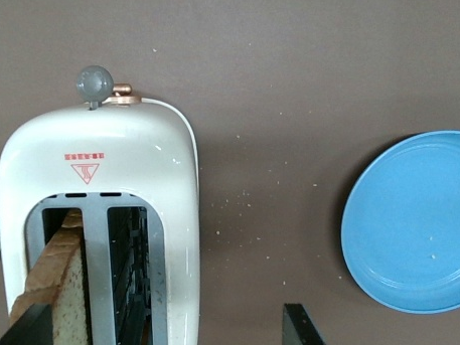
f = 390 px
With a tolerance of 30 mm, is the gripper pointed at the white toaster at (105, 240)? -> No.
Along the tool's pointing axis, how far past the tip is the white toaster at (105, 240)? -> 90 mm.
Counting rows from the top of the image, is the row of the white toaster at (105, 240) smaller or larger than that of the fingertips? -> Smaller.
